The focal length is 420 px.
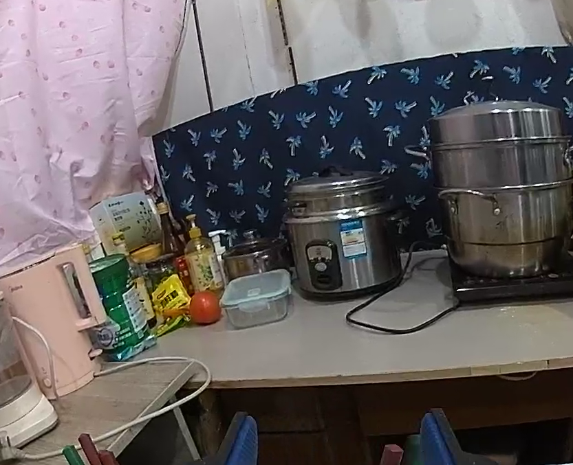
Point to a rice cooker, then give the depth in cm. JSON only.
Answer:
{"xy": [340, 242], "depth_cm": 87.1}

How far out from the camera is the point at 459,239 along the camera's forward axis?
771 mm

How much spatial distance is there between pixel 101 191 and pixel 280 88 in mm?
597

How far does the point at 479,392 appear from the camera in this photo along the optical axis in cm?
62.6

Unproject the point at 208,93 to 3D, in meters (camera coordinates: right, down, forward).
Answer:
(-0.256, -0.456, 1.322)

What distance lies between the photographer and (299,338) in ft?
2.487

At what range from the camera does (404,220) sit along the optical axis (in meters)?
1.141

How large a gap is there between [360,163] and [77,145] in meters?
0.752

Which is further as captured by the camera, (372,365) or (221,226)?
(221,226)

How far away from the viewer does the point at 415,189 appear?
1.096 m

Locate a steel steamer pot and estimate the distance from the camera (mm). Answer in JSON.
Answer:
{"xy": [501, 194], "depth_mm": 673}

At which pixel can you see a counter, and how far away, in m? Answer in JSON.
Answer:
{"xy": [474, 338], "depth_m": 0.611}

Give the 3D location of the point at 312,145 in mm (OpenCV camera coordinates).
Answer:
(67, -238, 1150)

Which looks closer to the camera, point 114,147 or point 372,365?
point 372,365

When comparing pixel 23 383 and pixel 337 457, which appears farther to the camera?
pixel 337 457

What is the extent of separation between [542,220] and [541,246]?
0.166ft

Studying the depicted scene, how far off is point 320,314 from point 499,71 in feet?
2.500

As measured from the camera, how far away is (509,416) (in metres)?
0.627

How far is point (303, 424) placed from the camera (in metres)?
0.776

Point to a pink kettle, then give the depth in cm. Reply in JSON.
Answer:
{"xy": [51, 324], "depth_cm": 65.6}

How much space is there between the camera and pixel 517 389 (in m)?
0.612
